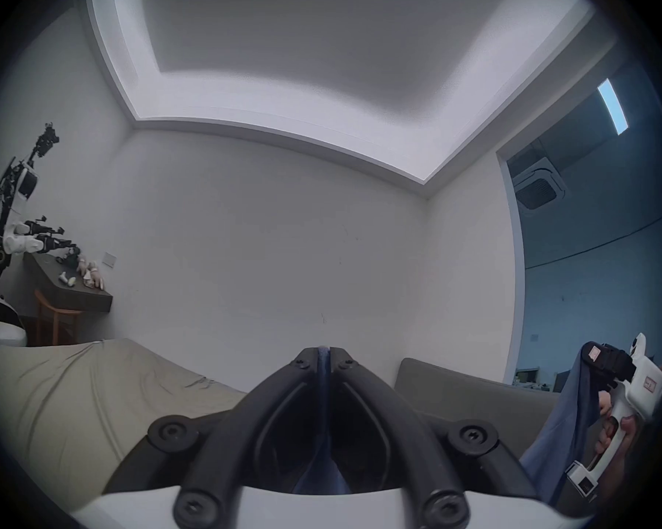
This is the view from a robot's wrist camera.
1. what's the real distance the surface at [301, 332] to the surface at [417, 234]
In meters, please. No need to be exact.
~1.2 m.
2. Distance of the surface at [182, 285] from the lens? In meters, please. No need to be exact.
~1.2 m.
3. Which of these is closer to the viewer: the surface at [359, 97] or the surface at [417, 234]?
The surface at [359, 97].
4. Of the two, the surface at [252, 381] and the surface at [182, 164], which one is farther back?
The surface at [182, 164].
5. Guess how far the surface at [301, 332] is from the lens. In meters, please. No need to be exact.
~1.3 m.
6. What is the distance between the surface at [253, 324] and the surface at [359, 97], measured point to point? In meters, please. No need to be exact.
~1.7 m.
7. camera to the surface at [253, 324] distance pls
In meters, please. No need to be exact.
~1.2 m.
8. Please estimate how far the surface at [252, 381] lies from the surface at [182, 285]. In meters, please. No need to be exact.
~0.8 m.
